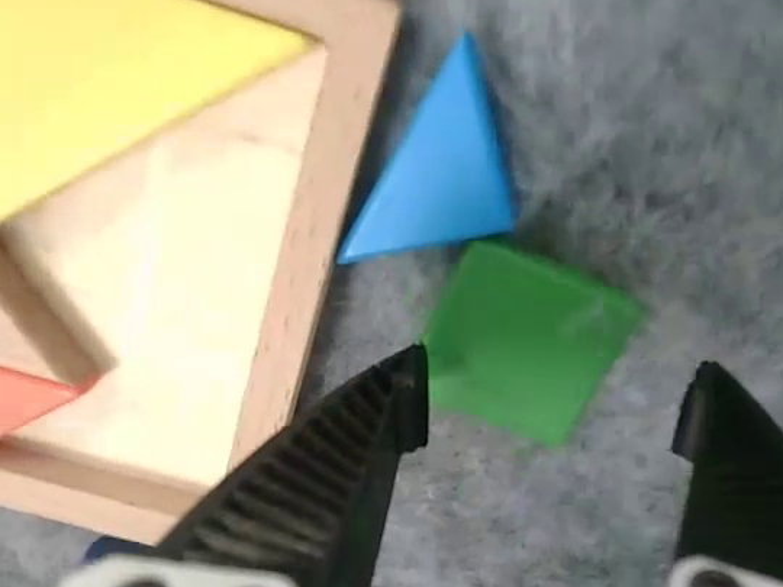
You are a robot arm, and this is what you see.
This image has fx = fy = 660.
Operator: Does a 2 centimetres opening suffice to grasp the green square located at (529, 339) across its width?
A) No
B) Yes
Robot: A
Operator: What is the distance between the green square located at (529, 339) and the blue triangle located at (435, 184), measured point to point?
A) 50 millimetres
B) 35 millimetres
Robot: B
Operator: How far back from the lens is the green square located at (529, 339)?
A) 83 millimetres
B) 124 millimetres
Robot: B
